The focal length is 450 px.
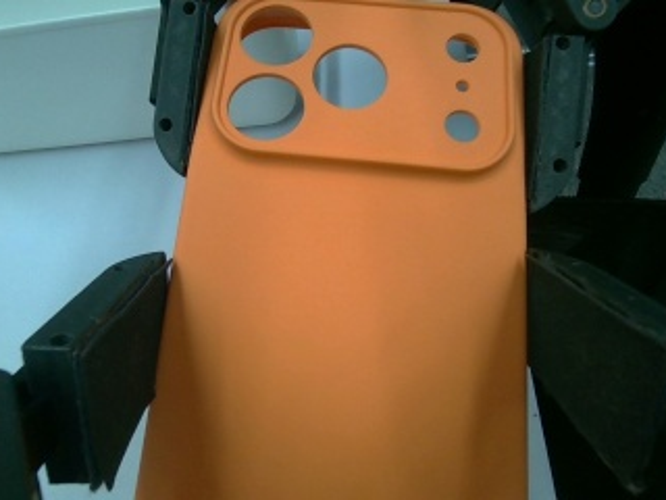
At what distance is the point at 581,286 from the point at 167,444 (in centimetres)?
7.6

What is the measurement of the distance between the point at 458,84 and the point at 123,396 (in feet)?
0.303

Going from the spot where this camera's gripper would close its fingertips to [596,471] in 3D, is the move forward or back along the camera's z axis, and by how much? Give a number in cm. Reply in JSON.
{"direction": "forward", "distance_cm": 10.3}

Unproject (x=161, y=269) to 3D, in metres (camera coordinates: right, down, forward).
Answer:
(-0.033, 0.004, 0.085)

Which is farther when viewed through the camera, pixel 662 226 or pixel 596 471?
pixel 662 226

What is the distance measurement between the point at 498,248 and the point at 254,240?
49 mm

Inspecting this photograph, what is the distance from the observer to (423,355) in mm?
86

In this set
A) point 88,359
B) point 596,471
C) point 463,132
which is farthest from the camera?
point 596,471

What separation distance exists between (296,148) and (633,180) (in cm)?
49.5

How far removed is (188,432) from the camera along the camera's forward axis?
0.080 metres

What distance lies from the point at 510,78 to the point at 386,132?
0.032 meters

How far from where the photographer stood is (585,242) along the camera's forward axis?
1.169 ft

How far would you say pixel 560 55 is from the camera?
0.364 feet

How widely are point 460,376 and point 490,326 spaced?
0.011 m

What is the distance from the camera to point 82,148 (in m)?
0.307

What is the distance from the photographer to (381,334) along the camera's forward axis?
86 millimetres

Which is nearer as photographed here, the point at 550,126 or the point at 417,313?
the point at 417,313

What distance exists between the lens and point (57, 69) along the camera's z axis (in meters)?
0.245

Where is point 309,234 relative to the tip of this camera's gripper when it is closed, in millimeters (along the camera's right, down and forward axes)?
(-6, -11, -23)

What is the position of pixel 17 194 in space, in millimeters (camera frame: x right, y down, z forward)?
(-216, -38, 292)

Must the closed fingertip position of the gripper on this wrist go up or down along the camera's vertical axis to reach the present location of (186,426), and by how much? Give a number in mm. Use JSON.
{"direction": "down", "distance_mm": 25}

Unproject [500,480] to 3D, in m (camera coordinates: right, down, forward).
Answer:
(0.029, 0.041, 0.082)

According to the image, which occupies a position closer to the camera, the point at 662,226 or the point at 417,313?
the point at 417,313

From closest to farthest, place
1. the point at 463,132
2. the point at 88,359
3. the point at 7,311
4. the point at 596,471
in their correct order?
the point at 88,359, the point at 463,132, the point at 596,471, the point at 7,311

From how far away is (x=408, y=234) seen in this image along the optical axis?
0.302 ft

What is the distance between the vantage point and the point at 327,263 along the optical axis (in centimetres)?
8.9

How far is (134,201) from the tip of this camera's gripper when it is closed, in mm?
212
